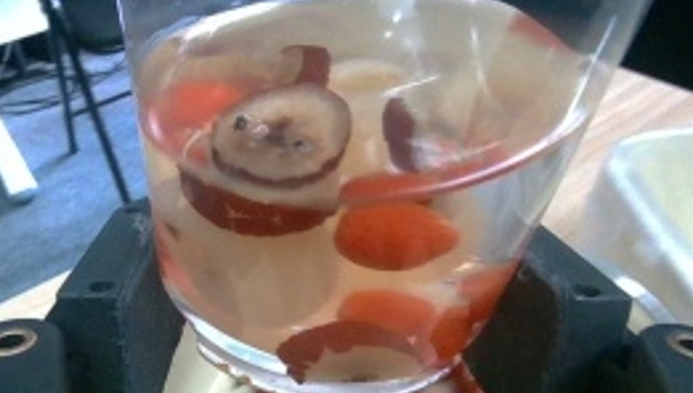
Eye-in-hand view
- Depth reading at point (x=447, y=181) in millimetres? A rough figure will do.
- 66mm or so.
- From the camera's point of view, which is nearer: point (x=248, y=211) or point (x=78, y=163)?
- The closer one is point (x=248, y=211).
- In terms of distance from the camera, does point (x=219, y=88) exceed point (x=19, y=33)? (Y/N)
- N.
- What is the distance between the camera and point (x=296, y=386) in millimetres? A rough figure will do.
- That's 82mm.
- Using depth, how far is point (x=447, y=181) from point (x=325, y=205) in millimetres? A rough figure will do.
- Roughly 14mm in a straight line.
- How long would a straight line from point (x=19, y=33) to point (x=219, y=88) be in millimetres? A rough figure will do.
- My estimate is 1686mm.
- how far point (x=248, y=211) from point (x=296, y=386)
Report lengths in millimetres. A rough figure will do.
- Estimated: 30mm.
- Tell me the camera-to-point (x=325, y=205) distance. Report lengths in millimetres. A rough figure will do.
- Roughly 66mm from the viewpoint.
